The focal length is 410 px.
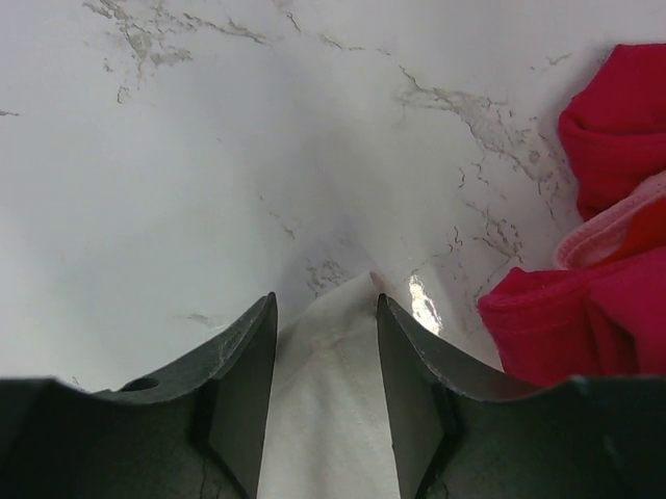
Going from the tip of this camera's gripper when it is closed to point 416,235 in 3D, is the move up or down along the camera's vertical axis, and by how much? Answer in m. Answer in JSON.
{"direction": "up", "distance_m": 0.026}

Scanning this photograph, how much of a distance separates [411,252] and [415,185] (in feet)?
0.083

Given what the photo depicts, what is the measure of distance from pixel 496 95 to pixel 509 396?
12.2 centimetres

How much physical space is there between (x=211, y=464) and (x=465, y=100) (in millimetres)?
142

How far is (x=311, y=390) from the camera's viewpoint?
16.2cm

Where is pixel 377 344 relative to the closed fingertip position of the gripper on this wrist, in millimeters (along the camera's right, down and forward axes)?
(20, 16, 10)

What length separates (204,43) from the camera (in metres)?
0.152

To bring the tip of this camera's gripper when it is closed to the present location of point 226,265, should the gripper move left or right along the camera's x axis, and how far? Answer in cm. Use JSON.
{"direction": "left", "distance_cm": 3.9}

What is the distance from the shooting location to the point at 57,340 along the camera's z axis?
164 millimetres

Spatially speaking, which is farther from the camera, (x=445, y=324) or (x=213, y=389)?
(x=445, y=324)

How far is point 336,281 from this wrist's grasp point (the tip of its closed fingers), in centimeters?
1.3

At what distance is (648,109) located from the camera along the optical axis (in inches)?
5.28

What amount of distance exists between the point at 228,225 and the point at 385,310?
0.069 m

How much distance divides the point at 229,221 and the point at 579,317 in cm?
12.0

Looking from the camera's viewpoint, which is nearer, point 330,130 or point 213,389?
point 213,389

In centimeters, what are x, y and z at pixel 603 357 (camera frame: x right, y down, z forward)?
(7.0, 2.7, 10.4)

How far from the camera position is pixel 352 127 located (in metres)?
0.153

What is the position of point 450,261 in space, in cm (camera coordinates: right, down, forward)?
(4.6, 0.4, 15.6)

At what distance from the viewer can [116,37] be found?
0.503 feet

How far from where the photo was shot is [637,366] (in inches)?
3.83

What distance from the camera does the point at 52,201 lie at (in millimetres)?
159

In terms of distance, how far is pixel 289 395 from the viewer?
0.162m

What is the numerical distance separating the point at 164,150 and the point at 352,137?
7.2 centimetres

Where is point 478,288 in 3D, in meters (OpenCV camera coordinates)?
(0.057, 0.015, 0.157)

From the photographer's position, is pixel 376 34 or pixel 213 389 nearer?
pixel 213 389
